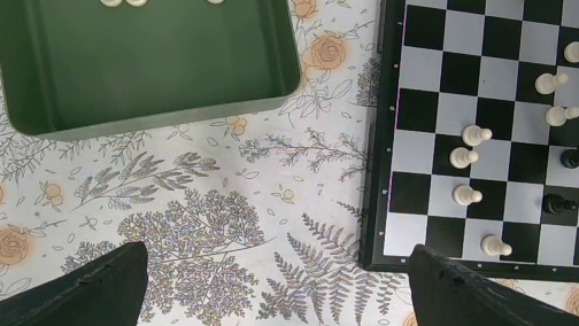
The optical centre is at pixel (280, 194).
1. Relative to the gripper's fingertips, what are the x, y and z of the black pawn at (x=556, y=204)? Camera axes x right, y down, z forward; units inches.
8.8, -0.4, 8.1
